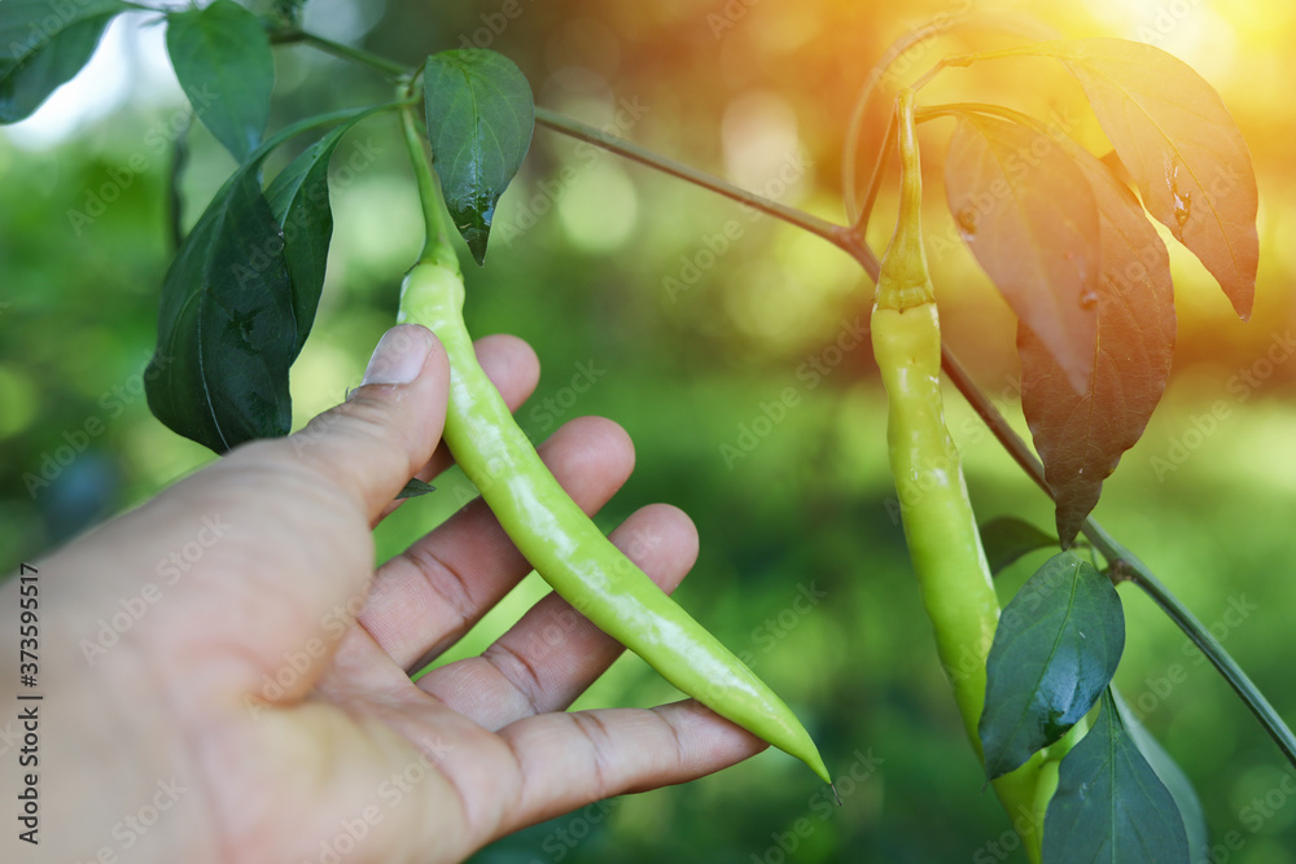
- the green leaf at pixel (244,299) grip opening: 3 cm
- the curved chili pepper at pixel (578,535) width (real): 2 cm
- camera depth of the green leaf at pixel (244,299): 24 cm
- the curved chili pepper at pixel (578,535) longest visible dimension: 17 cm
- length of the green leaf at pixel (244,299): 8 cm
